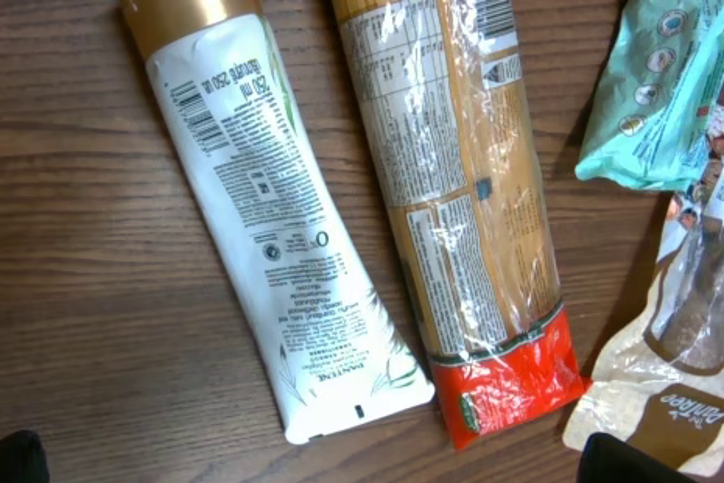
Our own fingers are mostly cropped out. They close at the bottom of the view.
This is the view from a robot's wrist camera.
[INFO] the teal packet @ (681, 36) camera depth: 260mm
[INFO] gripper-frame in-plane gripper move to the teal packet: right 196mm and up 72mm
